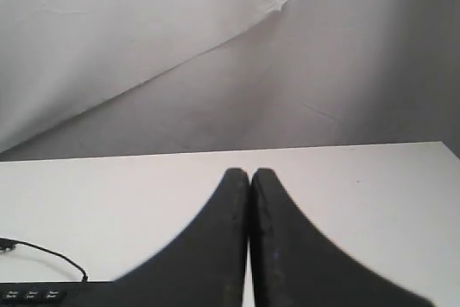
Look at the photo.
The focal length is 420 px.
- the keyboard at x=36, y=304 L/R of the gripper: left
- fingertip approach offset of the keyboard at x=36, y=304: 19.5 centimeters
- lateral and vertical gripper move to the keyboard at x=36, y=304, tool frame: 18.4 centimeters to the left, 22.8 centimeters down
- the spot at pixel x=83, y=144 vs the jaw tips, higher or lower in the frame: higher
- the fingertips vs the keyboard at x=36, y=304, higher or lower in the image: higher
